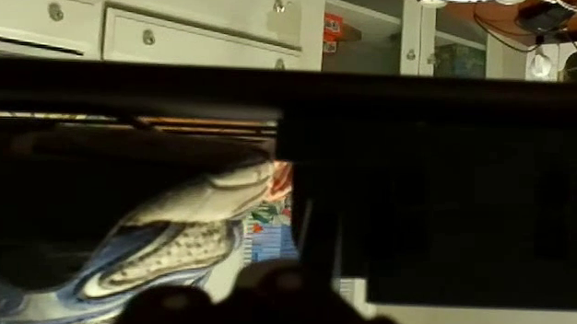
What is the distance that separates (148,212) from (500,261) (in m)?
0.087

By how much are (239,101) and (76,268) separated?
5.6 cm

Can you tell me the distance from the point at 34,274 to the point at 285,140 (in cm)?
6.5

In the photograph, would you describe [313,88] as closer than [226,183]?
Yes

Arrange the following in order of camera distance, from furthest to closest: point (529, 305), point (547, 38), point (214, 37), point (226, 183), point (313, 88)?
1. point (214, 37)
2. point (547, 38)
3. point (226, 183)
4. point (313, 88)
5. point (529, 305)

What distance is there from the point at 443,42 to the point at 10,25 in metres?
1.486

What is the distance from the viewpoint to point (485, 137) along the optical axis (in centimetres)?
15.4

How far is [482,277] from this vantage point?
15.3cm

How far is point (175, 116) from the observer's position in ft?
0.593

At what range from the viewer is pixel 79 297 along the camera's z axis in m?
0.172

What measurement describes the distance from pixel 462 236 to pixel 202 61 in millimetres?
1866

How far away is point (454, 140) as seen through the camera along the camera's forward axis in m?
0.155

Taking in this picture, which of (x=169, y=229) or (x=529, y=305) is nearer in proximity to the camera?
(x=529, y=305)

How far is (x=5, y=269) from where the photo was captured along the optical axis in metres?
0.163

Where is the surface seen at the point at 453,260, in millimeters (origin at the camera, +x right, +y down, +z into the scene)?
(38, 23, 154)

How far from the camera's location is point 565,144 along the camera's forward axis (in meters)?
0.152

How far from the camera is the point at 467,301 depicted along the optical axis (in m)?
0.153

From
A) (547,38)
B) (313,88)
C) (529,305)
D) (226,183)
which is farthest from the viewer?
(547,38)

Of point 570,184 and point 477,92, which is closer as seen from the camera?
point 570,184

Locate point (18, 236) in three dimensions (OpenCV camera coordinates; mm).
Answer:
(-61, 17, 163)

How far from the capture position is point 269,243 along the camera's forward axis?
2555 millimetres

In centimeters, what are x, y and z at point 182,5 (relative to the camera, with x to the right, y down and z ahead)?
(-29.1, -44.1, 192.9)

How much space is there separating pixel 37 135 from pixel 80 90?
0.061 ft
